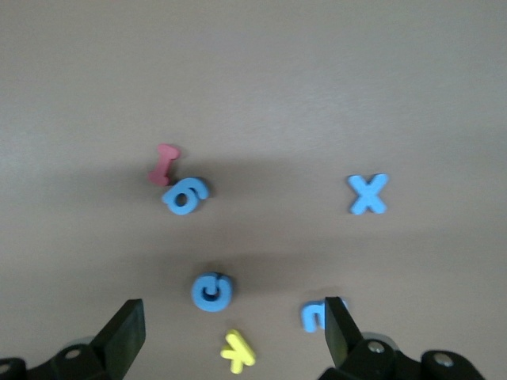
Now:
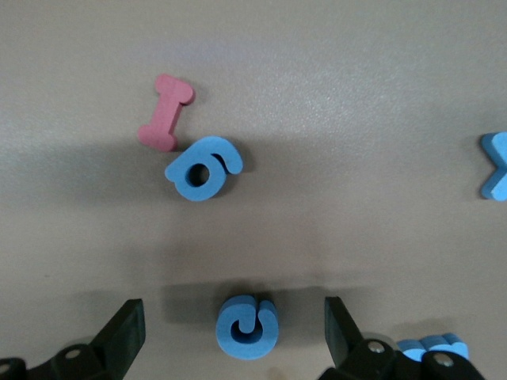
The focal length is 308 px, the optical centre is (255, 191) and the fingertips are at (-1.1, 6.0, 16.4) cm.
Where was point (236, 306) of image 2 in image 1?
[205, 278]
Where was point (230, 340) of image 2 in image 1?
[200, 299]
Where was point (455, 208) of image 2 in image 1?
[335, 218]
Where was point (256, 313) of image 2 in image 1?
[217, 282]
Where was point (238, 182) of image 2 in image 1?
[205, 203]
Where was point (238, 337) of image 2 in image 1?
[205, 297]
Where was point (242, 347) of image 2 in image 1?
[208, 303]
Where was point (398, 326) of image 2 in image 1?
[306, 292]
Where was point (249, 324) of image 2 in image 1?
[213, 289]
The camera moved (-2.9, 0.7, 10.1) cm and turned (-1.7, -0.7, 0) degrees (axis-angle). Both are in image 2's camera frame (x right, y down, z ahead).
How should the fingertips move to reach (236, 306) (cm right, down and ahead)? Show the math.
Same point in image 1: (205, 278)
Lens distortion: small
Corrected for the turn = (205, 278) rotated by (1.7, 0.7, 0) degrees = (209, 268)
Shift in y = 268 - 306 = -38 px
Pixels from centre = 268 - 191 = 77 px
Depth = (focal length * move down - pixels from centre * move ahead) / shift = (308 * 0.7 - 77 * 10.1) / (-38) = (215.6 - 777.7) / (-38) = -562.1 / (-38) = 14.8 cm
Right of the camera = (x - centre x) * depth / focal length = (236 - 255) * 14.8 / 308 = -0.9 cm
Down from the camera = (y - centre y) * depth / focal length = (306 - 191) * 14.8 / 308 = 5.5 cm
Offset = (right, down, depth) - fingertips = (-0.9, 5.5, 14.8) - (-1.1, 6.0, 16.4) = (0.2, -0.5, -1.6) cm
If I closed now, would that point be between the fingertips? yes
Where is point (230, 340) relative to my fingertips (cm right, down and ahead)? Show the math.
Same point in image 1: (200, 299)
Lens distortion: small
Corrected for the turn = (200, 299) rotated by (1.7, 0.7, 0) degrees = (204, 289)
Shift in y = 289 - 340 = -51 px
Pixels from centre = 289 - 191 = 98 px
Depth = (focal length * move down - pixels from centre * move ahead) / shift = (308 * 0.7 - 98 * 10.1) / (-51) = (215.6 - 989.8) / (-51) = -774.2 / (-51) = 15.2 cm
Right of the camera: about -1.2 cm
Down from the camera: about 7.5 cm
Offset = (right, down, depth) - fingertips = (-1.2, 7.5, 15.2) - (-1.1, 6.0, 16.4) = (-0.1, 1.5, -1.2) cm
If I closed now, would that point be between the fingertips? maybe
